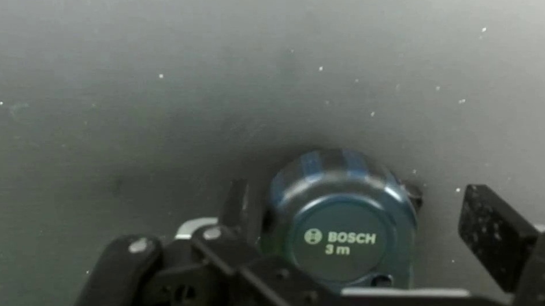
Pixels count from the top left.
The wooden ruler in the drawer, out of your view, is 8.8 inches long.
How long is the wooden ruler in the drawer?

The wooden ruler in the drawer is 8.8 inches long.

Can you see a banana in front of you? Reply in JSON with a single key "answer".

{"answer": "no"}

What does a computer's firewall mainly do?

Blocks unwanted network traffic

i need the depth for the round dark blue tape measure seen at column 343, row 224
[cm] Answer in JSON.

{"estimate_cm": 15.4}

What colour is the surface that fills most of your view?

The surface is grey.

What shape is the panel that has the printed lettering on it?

The panel with the lettering is round.

